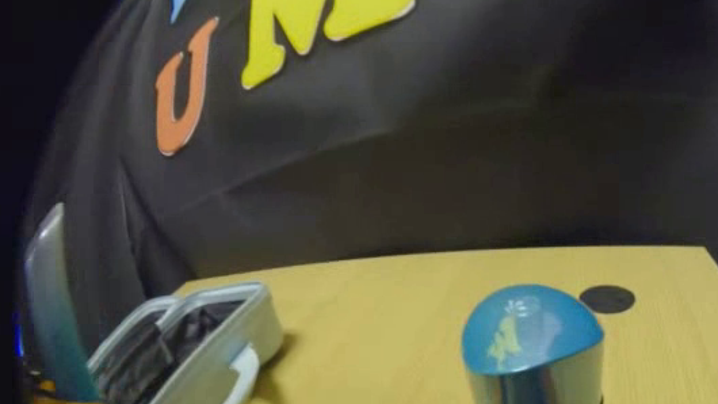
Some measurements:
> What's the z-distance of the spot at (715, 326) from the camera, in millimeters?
289
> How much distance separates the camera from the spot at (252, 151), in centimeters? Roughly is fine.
78
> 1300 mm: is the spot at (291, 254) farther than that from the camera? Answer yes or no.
No.
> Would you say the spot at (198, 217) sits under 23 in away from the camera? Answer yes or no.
No.
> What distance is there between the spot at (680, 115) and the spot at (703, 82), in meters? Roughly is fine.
0.07
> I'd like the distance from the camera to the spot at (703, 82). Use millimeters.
453
